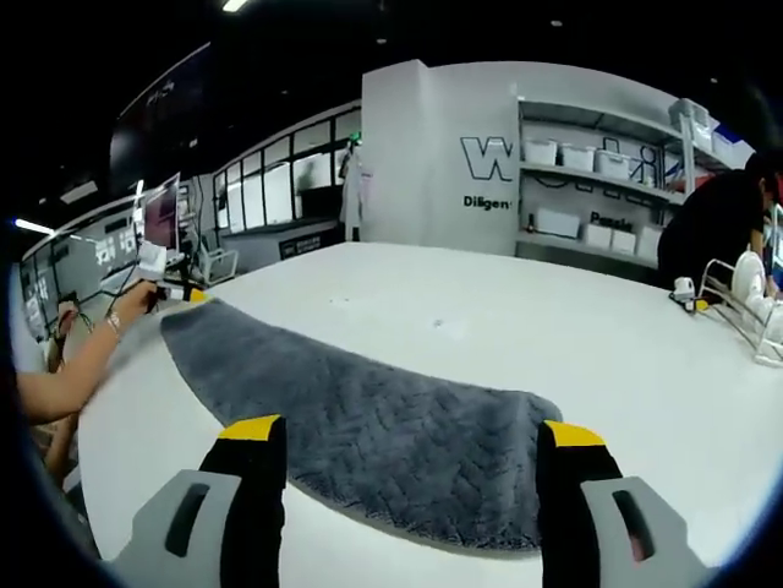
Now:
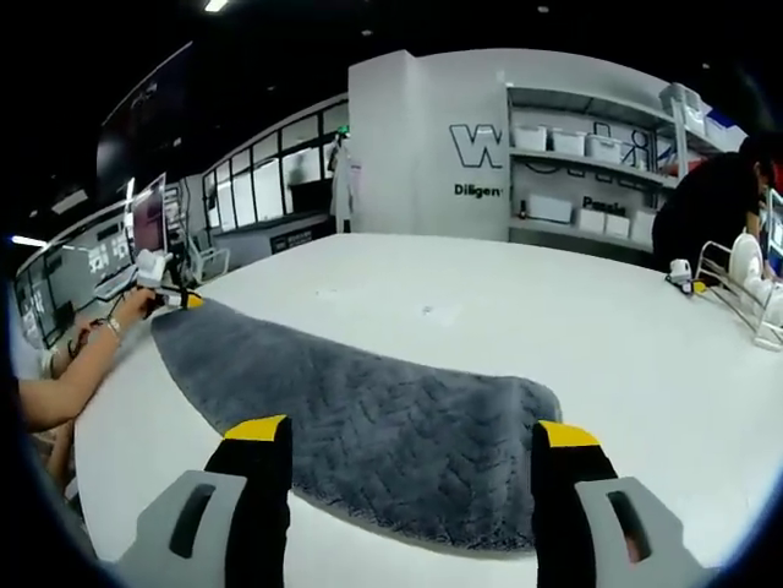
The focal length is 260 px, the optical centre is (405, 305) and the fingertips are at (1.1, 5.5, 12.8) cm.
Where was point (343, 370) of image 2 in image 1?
[358, 379]
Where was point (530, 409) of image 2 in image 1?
[535, 422]
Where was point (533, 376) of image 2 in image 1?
[538, 391]
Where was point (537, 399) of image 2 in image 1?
[542, 412]
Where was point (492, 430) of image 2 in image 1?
[500, 440]
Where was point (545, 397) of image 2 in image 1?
[549, 410]
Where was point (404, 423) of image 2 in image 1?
[418, 431]
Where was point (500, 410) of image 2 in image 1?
[508, 422]
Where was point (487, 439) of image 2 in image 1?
[496, 447]
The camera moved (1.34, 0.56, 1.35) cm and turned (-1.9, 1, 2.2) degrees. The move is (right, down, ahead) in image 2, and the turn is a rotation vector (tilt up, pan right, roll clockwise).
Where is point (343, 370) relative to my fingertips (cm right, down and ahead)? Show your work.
In image 1: (358, 379)
Lens distortion: too large to triangulate
Depth by eye: about 27.3 cm
Right of the camera: about -6.8 cm
Down from the camera: about 7.1 cm
From the fingertips = (right, down, depth) - fingertips = (-6.8, 7.1, 27.3) - (1.1, 5.5, 12.8) = (-7.9, 1.6, 14.5) cm
Between the fingers? no
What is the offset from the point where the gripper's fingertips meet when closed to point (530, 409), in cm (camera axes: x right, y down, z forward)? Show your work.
In image 1: (535, 422)
Lens distortion: too large to triangulate
Depth by eye: about 19.0 cm
Right of the camera: about 10.6 cm
Down from the camera: about 8.9 cm
From the fingertips = (right, down, depth) - fingertips = (10.6, 8.9, 19.0) - (1.1, 5.5, 12.8) = (9.5, 3.4, 6.2) cm
Between the fingers? no
